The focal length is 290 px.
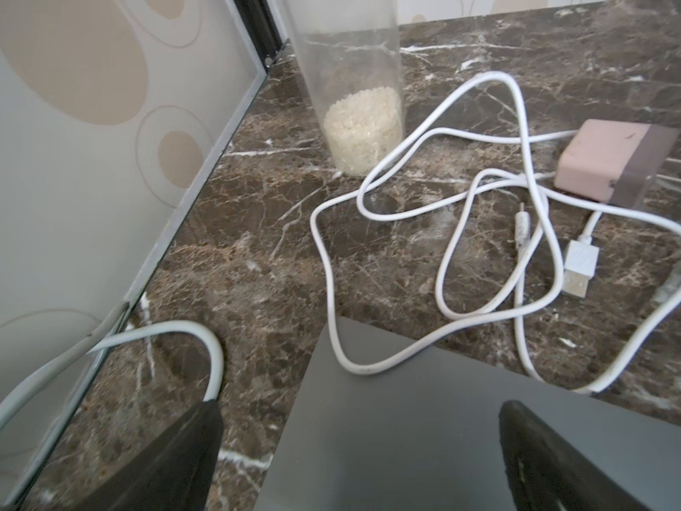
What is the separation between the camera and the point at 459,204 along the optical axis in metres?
0.197

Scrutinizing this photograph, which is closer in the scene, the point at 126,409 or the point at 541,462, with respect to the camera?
the point at 541,462

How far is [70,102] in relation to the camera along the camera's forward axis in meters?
0.241

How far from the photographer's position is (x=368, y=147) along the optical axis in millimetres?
206

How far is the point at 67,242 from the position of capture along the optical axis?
0.816 ft

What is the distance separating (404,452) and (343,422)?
3.1cm

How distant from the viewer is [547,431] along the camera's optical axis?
74 mm

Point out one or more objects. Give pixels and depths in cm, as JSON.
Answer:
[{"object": "pinkish laptop charger", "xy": [607, 163], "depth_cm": 15.2}]

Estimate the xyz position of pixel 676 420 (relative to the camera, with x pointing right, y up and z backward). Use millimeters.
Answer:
(149, -68, -117)

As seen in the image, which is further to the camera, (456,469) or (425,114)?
(425,114)

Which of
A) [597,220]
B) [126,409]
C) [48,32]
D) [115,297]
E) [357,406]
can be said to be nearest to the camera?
[357,406]

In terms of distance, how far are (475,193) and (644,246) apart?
0.316ft

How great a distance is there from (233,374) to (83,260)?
184 millimetres

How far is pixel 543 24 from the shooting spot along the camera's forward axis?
26.3 centimetres

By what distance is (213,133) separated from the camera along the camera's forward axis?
373 mm

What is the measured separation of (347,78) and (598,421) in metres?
0.202

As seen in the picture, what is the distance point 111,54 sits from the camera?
264mm

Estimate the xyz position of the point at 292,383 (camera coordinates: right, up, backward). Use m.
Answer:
(-0.028, -0.071, -0.170)
